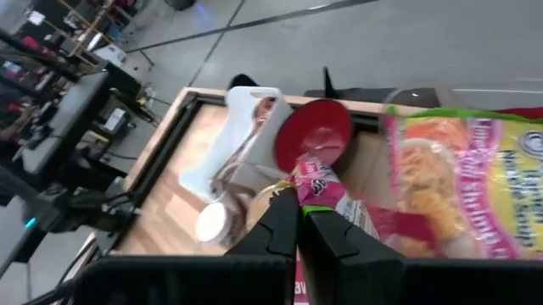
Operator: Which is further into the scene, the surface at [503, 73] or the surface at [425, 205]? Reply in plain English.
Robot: The surface at [503, 73] is farther.
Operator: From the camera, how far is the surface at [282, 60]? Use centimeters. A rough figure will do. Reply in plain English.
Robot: About 222 cm.
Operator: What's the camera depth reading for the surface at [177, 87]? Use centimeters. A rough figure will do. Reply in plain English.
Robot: The surface at [177, 87] sits about 327 cm away.
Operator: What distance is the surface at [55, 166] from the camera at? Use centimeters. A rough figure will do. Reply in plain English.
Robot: Looks like 93 cm.
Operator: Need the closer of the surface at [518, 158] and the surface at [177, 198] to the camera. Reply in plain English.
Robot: The closer one is the surface at [518, 158].
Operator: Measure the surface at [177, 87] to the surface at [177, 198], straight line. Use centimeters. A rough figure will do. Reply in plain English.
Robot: ~296 cm
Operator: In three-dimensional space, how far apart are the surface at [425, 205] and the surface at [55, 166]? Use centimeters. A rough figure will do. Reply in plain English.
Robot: Best guess: 112 cm.
